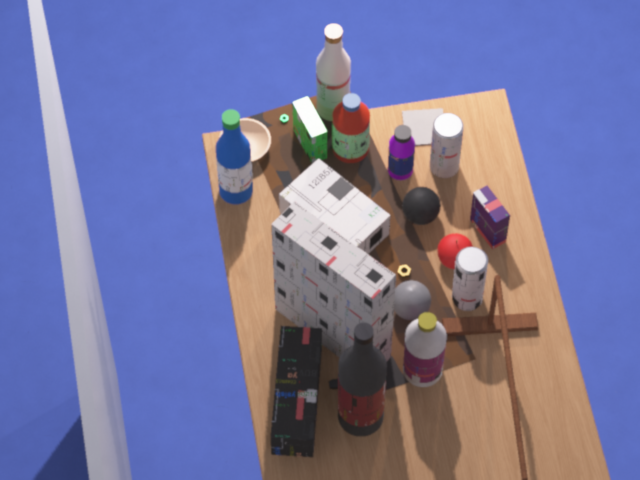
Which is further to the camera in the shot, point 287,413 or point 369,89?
point 369,89

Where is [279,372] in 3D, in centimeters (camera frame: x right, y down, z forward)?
(-6.6, 21.6, 324.5)

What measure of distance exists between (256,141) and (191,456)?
953 mm

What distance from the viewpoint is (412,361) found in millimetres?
3242

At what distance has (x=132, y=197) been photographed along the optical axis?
4563mm

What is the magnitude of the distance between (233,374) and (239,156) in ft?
3.50

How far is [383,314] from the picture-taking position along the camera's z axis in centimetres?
316.0

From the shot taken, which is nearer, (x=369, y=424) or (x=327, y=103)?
(x=369, y=424)

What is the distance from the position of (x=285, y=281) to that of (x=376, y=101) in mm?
1498

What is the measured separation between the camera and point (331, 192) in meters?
3.42

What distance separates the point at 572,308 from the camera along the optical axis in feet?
14.49

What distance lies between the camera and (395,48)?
477.2 centimetres

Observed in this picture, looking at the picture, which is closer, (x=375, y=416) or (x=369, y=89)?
(x=375, y=416)

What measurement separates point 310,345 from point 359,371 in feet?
0.67

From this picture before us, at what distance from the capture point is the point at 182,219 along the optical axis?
4534 mm

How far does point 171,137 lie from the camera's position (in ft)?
15.24

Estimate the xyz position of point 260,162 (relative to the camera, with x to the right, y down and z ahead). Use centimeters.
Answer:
(-10.5, -13.7, 353.0)
